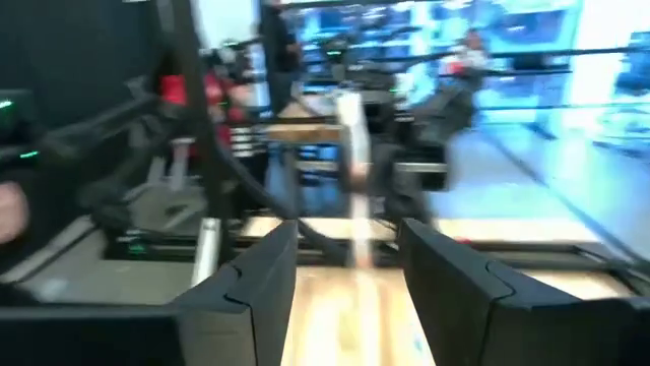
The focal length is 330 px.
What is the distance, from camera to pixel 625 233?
2005mm

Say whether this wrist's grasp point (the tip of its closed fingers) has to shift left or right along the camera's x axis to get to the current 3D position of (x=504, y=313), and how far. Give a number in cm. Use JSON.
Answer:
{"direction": "right", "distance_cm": 2.0}

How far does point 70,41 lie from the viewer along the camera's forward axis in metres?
2.391

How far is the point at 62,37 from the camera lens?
91.80 inches

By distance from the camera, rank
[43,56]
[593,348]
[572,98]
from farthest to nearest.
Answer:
[572,98]
[43,56]
[593,348]

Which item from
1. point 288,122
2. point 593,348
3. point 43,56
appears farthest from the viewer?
point 43,56

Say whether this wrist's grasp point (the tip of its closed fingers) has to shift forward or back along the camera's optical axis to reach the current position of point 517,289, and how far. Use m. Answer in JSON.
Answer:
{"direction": "back", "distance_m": 0.048}

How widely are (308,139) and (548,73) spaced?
3.781m

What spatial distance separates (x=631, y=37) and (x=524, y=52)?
108.9 cm

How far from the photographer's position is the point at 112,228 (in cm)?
67.4

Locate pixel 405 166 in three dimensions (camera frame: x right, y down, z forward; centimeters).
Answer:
(9.3, -1.5, 37.4)

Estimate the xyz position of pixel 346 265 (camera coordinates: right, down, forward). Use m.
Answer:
(0.045, 0.166, 0.640)

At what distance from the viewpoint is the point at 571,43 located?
3.811m

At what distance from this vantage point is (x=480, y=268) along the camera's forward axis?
70 millimetres

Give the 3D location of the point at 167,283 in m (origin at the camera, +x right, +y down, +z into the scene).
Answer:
(-0.293, 0.194, 0.618)

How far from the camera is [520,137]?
145.20 inches

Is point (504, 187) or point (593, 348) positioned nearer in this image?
point (593, 348)

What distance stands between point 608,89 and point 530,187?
7.925 feet

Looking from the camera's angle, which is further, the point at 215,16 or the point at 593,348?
the point at 215,16

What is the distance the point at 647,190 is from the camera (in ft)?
8.077

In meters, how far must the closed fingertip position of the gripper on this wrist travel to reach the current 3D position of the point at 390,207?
0.490

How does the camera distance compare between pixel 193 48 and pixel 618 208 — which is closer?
pixel 193 48

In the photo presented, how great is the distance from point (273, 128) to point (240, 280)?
1.595 m

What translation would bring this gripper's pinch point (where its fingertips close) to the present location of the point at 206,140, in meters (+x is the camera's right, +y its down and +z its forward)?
(-0.210, -0.085, 0.455)

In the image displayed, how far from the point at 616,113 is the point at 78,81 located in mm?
5343

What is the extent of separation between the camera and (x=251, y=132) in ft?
5.548

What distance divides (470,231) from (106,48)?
3.114m
